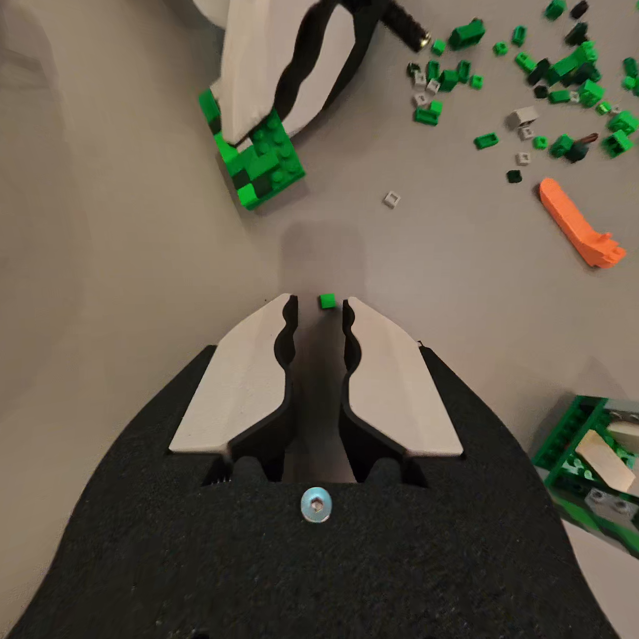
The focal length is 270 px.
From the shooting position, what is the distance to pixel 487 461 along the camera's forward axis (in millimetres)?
60

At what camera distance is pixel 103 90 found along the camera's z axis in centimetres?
14.9

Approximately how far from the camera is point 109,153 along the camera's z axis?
144 mm

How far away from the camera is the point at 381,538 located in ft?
0.15

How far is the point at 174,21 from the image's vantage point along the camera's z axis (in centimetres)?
16.3

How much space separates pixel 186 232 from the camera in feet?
0.47

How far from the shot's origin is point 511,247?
0.18 m

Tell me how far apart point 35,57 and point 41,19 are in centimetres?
2.5

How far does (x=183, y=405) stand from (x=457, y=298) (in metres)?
0.16

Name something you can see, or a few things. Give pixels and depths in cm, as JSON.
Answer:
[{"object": "single grey tile", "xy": [392, 199], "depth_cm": 16.8}, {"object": "partly built green structure", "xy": [595, 466], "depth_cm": 14.0}, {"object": "small green brick", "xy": [326, 300], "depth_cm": 14.7}, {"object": "grey table", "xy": [138, 242], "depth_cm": 13.9}]

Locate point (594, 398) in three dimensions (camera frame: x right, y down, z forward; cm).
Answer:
(16.2, 4.6, 15.8)

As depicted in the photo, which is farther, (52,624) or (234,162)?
(234,162)

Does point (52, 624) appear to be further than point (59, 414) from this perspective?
No

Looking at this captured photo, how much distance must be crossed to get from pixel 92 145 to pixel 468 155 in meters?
0.23

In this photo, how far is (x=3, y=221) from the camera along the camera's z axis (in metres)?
0.13

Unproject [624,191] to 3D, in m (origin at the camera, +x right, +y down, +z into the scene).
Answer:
(0.233, -0.098, 0.205)

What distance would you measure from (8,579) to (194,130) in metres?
0.23

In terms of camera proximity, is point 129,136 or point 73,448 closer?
point 73,448
